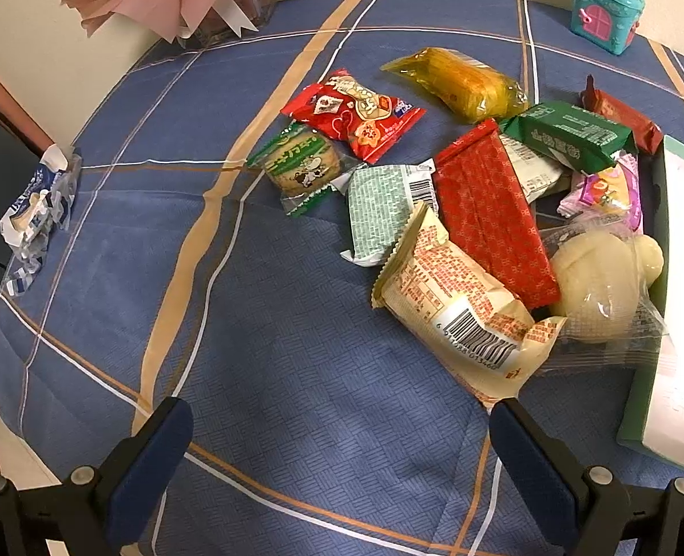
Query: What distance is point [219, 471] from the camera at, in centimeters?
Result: 18.0 cm.
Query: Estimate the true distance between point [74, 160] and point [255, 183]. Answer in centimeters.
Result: 33.5 cm.
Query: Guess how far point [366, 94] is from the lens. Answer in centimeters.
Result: 21.9 cm.
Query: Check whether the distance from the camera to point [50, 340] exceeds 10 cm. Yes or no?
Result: Yes.
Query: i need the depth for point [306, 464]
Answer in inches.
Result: 6.8 in.
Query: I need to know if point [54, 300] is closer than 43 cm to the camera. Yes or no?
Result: Yes.
